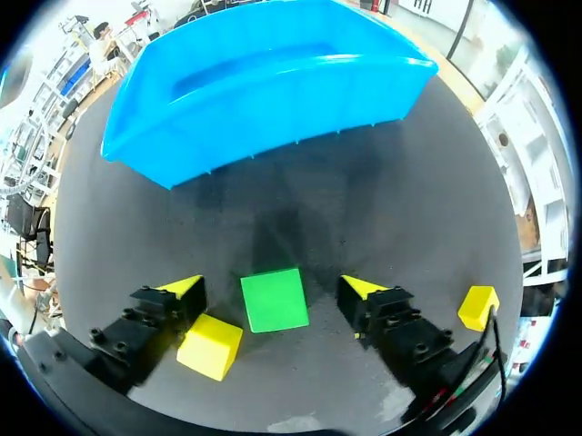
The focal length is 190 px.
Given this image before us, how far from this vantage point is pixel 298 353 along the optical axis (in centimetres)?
9.9

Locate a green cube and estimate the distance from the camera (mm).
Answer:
[274, 299], 85 mm

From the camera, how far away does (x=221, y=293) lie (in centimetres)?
11.5

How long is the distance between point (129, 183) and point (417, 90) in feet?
0.87

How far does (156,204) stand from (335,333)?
164 mm

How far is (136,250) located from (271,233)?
118 millimetres

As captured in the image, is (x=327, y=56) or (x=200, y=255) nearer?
(x=327, y=56)

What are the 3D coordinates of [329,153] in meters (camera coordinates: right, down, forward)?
(0.036, -0.043, 0.131)

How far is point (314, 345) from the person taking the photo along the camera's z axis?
0.10 meters

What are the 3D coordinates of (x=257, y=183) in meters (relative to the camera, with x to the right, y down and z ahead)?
(-0.015, -0.019, 0.131)

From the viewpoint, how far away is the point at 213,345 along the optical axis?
0.08 m

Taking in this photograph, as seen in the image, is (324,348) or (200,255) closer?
(324,348)

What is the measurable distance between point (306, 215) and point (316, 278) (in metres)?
0.04

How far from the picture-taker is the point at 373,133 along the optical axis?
0.435 feet

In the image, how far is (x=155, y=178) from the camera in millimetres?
116

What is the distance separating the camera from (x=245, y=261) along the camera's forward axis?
119mm

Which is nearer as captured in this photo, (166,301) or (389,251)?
(166,301)

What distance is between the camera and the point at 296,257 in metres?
0.12
